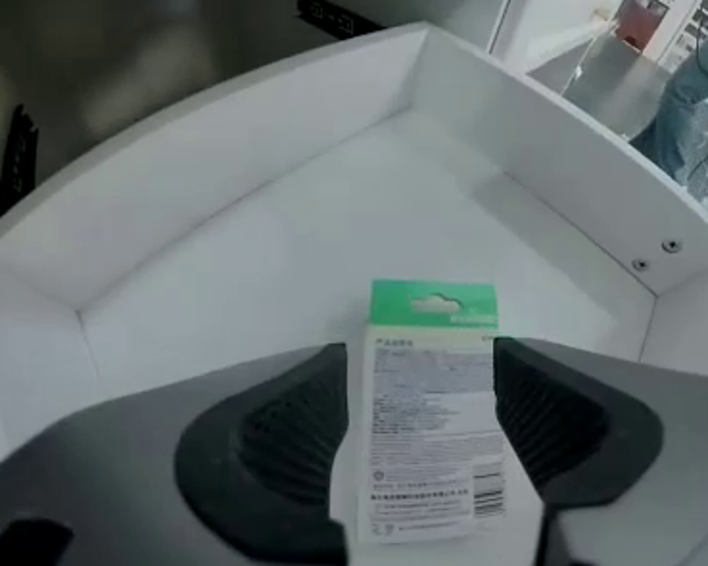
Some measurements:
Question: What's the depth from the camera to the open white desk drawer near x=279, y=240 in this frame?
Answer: 19.3 cm.

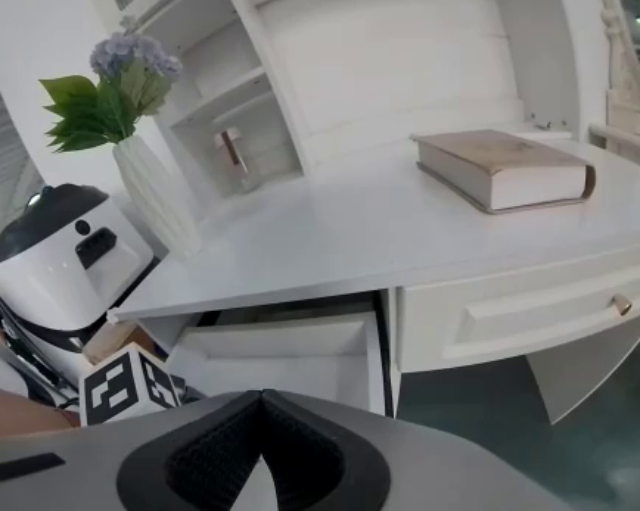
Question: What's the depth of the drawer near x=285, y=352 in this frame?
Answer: 34.8 cm.

